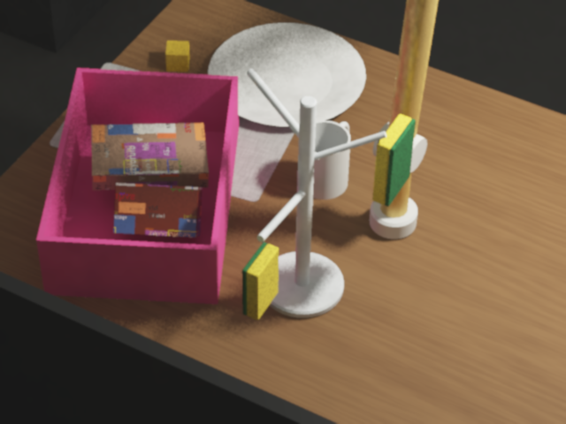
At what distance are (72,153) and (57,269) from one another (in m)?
0.247

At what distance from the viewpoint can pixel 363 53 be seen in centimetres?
267.9

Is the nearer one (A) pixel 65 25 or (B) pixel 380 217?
(B) pixel 380 217

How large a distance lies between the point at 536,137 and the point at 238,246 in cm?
55.2

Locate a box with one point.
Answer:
[157, 209]

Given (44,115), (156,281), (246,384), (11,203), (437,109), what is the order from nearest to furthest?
(246,384) < (156,281) < (11,203) < (437,109) < (44,115)

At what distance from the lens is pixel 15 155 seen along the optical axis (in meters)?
3.427

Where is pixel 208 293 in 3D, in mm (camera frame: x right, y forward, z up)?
(-111, 2256, -121)

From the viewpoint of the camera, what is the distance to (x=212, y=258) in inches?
86.58

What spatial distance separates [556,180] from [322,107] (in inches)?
16.11

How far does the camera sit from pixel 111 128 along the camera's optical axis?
240.9 cm

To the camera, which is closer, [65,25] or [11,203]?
[11,203]

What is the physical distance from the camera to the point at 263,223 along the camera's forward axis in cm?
238.9

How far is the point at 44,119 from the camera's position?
3509mm

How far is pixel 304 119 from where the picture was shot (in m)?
2.038

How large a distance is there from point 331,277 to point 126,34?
1592 millimetres

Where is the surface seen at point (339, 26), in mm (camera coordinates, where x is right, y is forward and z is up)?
(138, 3759, 459)

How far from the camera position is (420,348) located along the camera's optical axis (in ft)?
7.284
